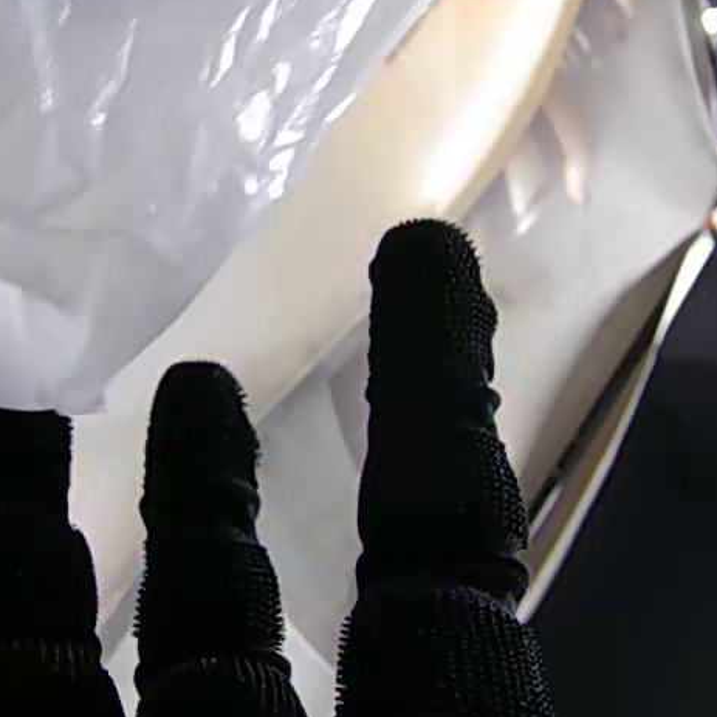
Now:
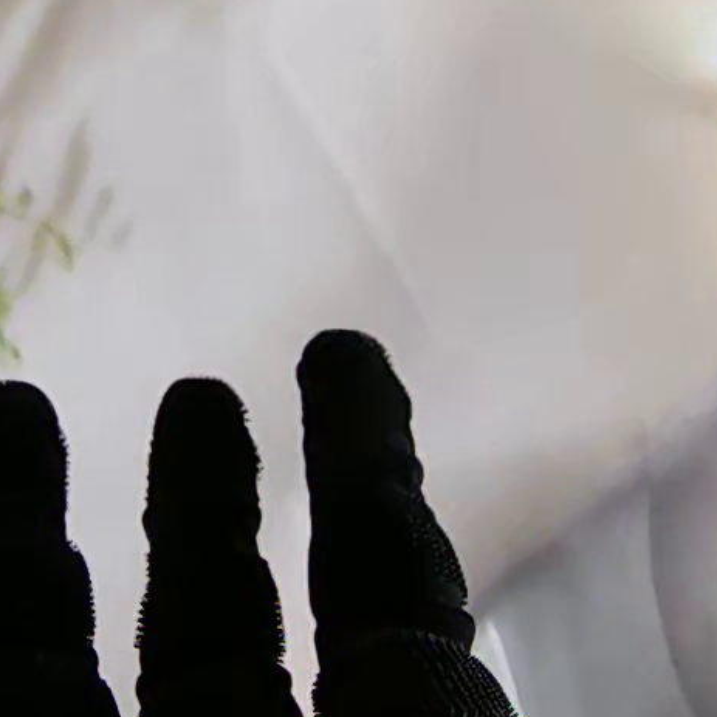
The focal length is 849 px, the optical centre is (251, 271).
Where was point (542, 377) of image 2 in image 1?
[225, 315]
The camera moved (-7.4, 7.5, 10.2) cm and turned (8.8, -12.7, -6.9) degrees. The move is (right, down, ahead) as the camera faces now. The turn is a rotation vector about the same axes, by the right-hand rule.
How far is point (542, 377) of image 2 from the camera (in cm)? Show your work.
Match in image 1: (225, 315)
Lens distortion: small
Without the rotation = (225, 315) rotated by (-8.8, 12.7, 6.9) degrees = (403, 458)
Shift in x = 403 - 542 = -139 px
Pixels from centre = 403 - 251 = 152 px
Depth = (focal length * move right - pixels from centre * move ahead) / shift = (849 * (-7.4) - 152 * 10.2) / (-139) = (-6282.6 - 1550.4) / (-139) = -7833 / (-139) = 56.4 cm
